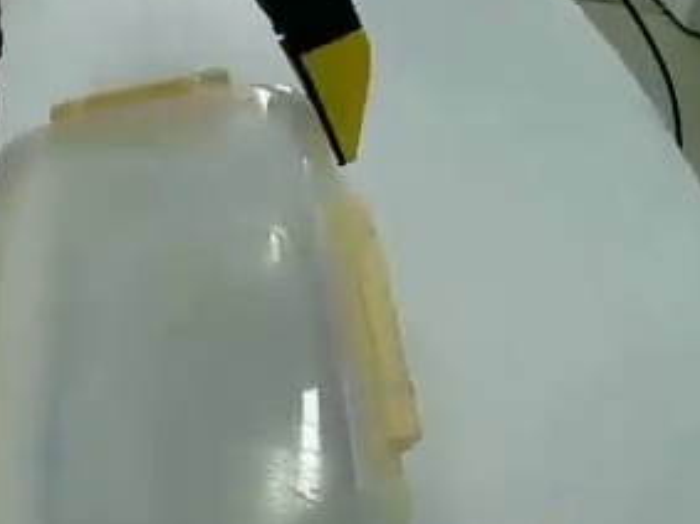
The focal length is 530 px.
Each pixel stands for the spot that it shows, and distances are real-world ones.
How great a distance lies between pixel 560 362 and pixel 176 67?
24.3 centimetres

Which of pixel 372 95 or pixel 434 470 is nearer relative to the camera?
pixel 434 470

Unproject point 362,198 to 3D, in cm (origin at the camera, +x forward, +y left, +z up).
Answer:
(22.7, -0.6, 2.7)

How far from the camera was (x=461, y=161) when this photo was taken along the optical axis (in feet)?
0.79

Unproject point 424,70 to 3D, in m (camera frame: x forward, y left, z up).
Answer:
(0.276, -0.046, 0.104)

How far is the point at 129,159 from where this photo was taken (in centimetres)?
14.9

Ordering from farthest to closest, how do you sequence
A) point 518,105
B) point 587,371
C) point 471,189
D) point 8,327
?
point 518,105
point 471,189
point 587,371
point 8,327

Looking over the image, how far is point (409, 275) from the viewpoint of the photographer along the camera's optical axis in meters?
0.21

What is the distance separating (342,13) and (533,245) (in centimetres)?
13.5

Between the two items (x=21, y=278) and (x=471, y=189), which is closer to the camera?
(x=21, y=278)

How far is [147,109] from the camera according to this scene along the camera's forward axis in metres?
0.15

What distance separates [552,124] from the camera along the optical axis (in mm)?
261

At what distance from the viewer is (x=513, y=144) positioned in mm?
251

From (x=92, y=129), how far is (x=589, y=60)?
11.72 inches

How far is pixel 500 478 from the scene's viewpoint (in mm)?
171

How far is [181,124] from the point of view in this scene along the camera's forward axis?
0.15m

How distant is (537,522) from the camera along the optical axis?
0.534ft

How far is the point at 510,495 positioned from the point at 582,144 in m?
0.18

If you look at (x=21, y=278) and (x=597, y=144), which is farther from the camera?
(x=597, y=144)

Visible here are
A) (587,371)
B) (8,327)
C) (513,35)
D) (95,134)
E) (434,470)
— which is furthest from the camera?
(513,35)

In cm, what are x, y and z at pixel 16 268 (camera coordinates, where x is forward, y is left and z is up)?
(12.9, 9.6, -0.1)

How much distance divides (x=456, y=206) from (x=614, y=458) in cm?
12.4

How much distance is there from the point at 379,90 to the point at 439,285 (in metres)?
0.11
